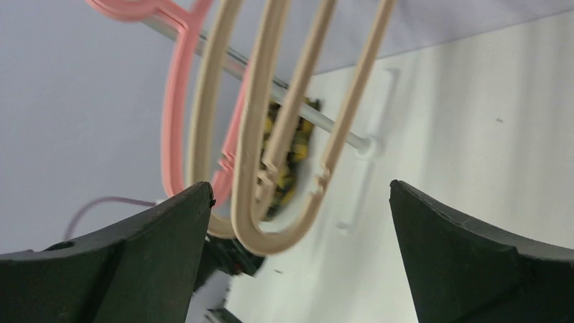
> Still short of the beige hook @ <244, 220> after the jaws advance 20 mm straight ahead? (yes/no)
yes
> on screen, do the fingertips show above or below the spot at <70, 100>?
below
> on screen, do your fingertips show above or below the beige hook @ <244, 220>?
above
